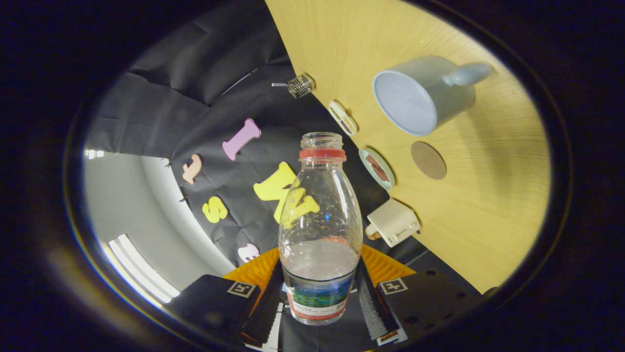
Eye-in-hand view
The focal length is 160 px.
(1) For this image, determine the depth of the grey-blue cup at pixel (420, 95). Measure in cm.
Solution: 10 cm
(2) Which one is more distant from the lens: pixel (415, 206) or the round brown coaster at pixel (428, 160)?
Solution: pixel (415, 206)
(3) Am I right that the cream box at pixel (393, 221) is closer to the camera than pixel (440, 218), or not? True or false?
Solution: false
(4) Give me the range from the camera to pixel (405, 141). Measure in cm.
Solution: 34 cm
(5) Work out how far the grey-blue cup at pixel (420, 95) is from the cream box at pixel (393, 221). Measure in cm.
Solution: 53 cm
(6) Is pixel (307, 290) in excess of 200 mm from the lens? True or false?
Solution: false
